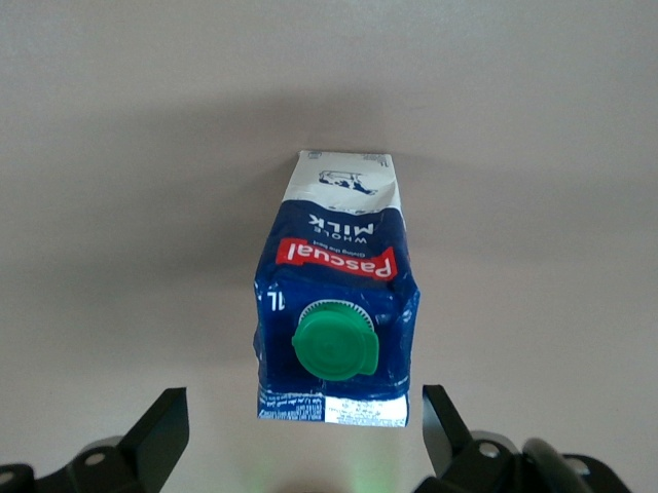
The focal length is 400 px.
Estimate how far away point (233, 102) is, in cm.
31.3
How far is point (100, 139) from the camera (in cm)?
32.7
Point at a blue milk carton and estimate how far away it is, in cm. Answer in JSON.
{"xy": [339, 297], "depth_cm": 16.4}
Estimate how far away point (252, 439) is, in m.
0.49
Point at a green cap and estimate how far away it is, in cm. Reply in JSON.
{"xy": [334, 339], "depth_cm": 15.8}
